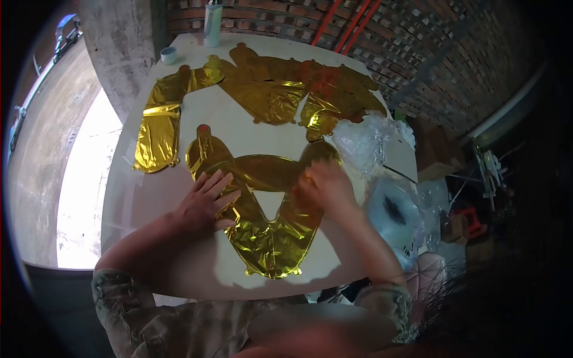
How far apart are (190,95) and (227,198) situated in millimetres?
336

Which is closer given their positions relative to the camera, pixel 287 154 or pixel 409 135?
pixel 287 154

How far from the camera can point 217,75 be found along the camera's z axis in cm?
50.8

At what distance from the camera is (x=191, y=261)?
0.29 m

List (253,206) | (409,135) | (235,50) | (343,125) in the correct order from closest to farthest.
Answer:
(253,206), (343,125), (235,50), (409,135)

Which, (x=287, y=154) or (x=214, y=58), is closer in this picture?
(x=287, y=154)

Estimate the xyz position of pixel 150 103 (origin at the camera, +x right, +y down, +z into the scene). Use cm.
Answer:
(-41.2, -20.5, 39.7)

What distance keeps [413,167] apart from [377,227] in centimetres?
33.7

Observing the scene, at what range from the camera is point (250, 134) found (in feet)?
1.51

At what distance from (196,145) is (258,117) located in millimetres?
187

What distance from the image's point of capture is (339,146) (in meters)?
0.52

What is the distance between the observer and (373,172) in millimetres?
525

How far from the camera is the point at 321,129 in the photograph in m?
0.54

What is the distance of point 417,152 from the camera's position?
1.25 metres

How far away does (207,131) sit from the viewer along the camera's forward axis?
42.8 cm

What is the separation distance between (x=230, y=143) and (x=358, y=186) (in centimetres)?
36.6

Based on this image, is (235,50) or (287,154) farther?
(235,50)

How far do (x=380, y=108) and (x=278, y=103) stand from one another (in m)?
0.46

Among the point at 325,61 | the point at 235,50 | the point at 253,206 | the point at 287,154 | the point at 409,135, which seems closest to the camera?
the point at 253,206

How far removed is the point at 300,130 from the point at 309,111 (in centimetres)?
8.2

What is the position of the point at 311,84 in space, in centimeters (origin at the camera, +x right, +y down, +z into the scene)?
(7.9, -32.5, 61.4)

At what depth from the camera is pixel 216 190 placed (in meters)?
0.36

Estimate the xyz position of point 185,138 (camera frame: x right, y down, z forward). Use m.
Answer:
(-0.262, -0.087, 0.405)
